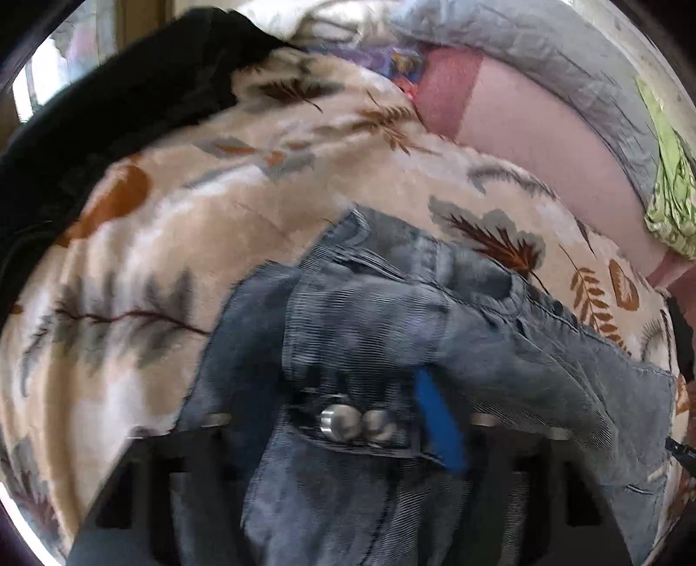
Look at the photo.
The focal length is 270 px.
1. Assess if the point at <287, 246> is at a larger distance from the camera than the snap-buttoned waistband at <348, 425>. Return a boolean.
True
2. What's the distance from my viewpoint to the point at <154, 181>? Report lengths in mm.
Relative to the camera, the point at <154, 181> sits at a depth of 168 millimetres.
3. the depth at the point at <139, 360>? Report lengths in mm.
Along the camera's viewing axis, the point at <139, 360> is 104 millimetres out.
